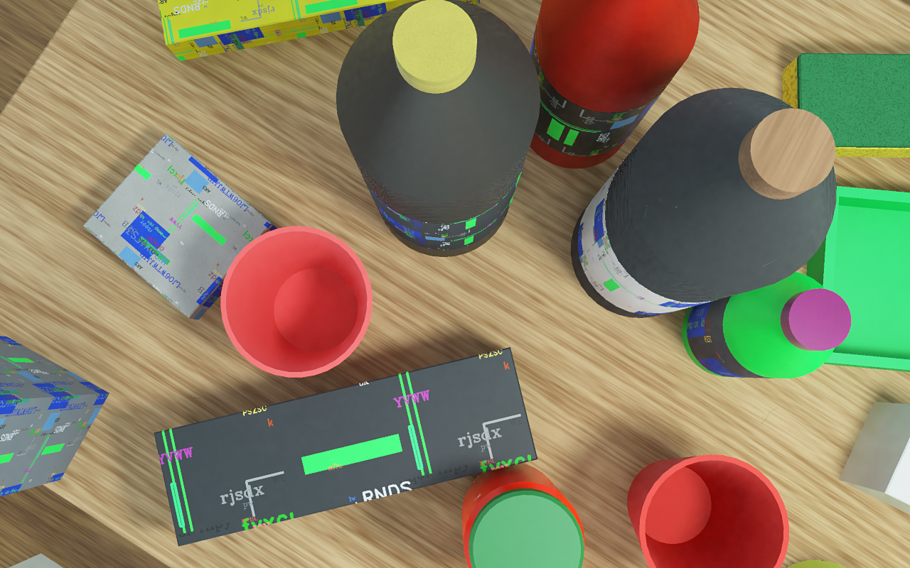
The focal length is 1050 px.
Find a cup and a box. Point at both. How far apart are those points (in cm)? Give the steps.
Cup: at (296, 302), depth ~ 67.2 cm
Box: at (178, 226), depth ~ 65.2 cm
Difference across the image ~ 8.5 cm
Depth difference = 67.2 - 65.2 = 2.0 cm
Distance = sqrt(difference across the image**2 + depth difference**2) = sqrt(8.5**2 + 2.0**2) = 8.7 cm
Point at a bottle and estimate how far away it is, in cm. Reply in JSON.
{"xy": [768, 330], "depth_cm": 52.8}
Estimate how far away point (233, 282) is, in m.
0.597
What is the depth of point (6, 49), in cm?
152.0
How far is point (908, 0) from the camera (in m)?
1.526
